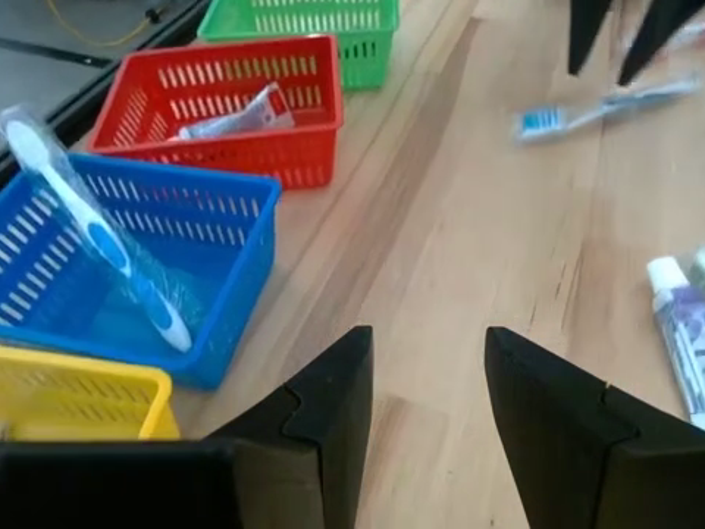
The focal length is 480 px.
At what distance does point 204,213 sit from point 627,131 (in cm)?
30.6

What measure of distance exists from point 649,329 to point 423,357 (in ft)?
0.408

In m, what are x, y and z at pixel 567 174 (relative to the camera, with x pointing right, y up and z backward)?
(0.150, 0.063, -0.321)

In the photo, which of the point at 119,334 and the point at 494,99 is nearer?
the point at 119,334

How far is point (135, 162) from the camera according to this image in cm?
28.0

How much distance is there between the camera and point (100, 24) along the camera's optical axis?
214.5cm

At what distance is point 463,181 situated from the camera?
326 millimetres

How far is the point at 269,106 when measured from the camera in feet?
1.169

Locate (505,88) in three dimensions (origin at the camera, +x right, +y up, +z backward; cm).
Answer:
(12.8, 14.6, -38.7)

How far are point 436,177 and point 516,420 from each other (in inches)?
10.37

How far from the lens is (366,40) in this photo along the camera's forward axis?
14.37 inches

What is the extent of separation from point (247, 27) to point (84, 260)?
10.44 inches

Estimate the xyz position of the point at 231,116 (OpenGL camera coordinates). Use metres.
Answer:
(-0.087, 0.107, -0.353)

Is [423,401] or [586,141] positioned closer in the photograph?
[423,401]

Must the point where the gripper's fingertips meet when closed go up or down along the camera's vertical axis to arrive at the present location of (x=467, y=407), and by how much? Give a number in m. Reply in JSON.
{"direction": "down", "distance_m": 0.051}

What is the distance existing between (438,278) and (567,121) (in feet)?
0.595

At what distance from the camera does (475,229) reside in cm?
29.8

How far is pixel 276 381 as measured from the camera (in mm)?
250

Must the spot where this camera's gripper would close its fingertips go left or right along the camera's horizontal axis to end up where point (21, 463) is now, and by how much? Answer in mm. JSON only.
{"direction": "left", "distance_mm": 43}

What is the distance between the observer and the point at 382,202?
32.1 centimetres

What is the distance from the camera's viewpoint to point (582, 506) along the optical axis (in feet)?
0.203

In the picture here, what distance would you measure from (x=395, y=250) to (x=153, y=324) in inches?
5.79

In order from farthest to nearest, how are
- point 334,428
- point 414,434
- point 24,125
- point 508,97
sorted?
point 508,97 → point 24,125 → point 414,434 → point 334,428

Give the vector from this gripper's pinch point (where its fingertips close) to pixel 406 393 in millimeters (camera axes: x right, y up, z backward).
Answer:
(9, -45, -131)

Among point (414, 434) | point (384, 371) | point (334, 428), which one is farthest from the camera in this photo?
point (384, 371)

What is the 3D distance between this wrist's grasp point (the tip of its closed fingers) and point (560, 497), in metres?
0.044

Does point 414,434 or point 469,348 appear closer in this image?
point 414,434
